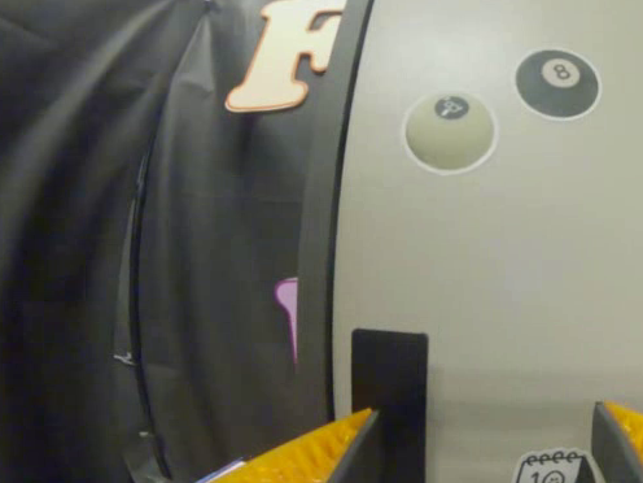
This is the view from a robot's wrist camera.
Need depth of point (222,382) from the camera.
=> About 0.662 metres.
how far away is point (602,242) from the camera in this shot
=> About 0.146 metres.
Now find how far point (285,405) is from point (563,429).
=> About 0.552 metres.
